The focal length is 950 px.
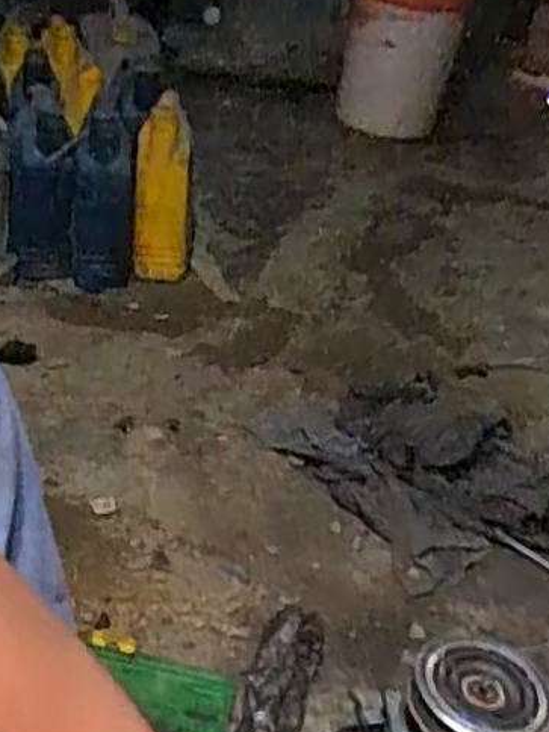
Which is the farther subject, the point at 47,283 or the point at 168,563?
the point at 47,283

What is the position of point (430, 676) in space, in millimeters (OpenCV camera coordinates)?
(125, 253, 764)

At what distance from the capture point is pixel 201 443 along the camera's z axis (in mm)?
1293

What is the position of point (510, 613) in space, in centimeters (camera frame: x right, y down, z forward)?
(27.2, 29.1, 111.8)

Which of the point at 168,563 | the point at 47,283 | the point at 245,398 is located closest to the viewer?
the point at 168,563

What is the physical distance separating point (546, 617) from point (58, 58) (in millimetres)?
1202

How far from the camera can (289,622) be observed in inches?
36.84

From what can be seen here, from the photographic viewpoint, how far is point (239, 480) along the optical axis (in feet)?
4.055

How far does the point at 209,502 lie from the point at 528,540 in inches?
15.56

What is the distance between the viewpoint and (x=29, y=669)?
0.987 feet

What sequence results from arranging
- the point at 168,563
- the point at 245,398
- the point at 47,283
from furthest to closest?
the point at 47,283, the point at 245,398, the point at 168,563

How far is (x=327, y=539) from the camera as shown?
46.09 inches

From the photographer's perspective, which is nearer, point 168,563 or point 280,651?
point 280,651

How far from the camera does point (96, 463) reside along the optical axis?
4.018 ft

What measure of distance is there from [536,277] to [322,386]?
2.302 ft

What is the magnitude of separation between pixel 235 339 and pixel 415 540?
18.85 inches

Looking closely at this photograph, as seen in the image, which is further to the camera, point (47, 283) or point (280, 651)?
point (47, 283)

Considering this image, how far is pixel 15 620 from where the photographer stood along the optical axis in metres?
0.301

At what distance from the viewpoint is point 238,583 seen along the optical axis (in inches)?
41.80

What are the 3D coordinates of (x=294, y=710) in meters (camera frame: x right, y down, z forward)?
(0.019, 0.340, 0.915)

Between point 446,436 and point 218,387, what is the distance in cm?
34.1

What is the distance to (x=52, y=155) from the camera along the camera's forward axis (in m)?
1.552

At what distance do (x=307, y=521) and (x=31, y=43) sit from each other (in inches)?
38.00
